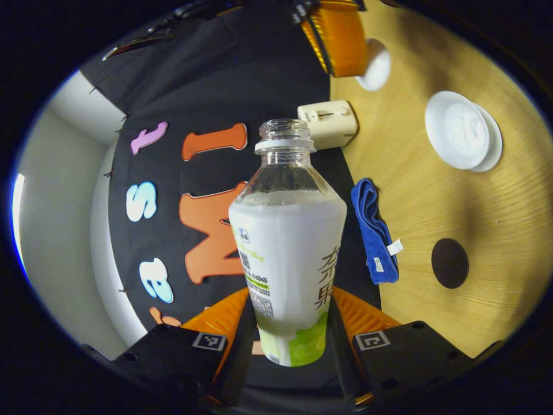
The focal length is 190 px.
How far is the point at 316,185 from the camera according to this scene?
3.27 inches

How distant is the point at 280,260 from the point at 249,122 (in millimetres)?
648

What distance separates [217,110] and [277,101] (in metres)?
0.240

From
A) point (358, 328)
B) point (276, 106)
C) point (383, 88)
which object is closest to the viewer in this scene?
point (358, 328)

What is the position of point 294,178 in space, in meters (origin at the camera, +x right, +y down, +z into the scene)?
(0.008, -0.015, 0.083)

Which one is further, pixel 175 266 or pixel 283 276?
pixel 175 266

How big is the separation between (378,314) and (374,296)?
583 millimetres

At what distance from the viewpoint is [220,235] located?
2.099ft

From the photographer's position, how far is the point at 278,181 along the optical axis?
82 mm

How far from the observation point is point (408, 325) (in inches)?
2.18

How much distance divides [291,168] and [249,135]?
1.958ft

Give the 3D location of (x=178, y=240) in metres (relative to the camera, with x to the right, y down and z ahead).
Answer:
(-0.400, 0.146, 0.662)

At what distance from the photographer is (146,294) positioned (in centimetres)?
60.2

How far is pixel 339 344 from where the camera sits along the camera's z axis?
0.062 m

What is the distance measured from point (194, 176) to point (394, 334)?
2.581 ft

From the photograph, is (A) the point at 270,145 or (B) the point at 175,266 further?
(B) the point at 175,266

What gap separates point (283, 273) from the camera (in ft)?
0.257

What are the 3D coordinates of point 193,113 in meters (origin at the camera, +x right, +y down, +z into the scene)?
(-0.369, -0.461, 0.647)

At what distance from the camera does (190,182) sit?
705 mm

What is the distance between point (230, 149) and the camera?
64.4 cm

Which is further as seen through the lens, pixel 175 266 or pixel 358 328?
pixel 175 266

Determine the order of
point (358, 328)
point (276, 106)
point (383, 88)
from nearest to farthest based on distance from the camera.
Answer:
1. point (358, 328)
2. point (383, 88)
3. point (276, 106)

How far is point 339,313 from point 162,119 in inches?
42.06
